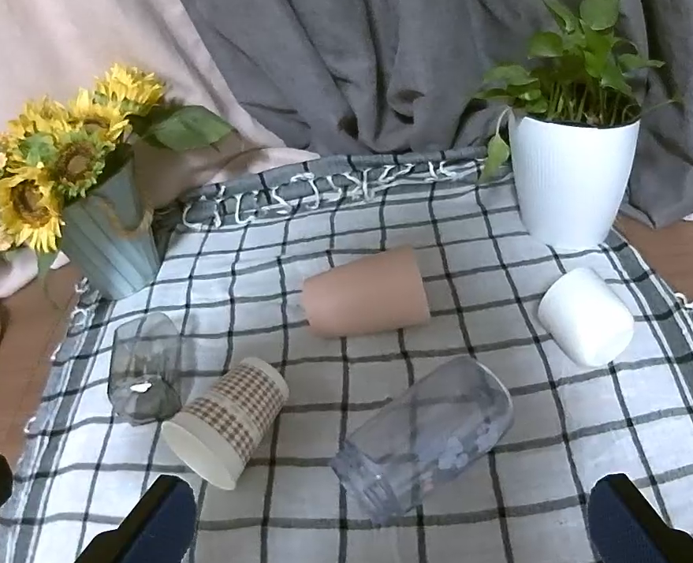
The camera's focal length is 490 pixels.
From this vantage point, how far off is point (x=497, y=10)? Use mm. about 512 millimetres
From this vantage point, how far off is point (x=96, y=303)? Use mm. about 594 millimetres
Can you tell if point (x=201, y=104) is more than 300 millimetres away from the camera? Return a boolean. true
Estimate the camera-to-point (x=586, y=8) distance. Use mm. about 385 millimetres
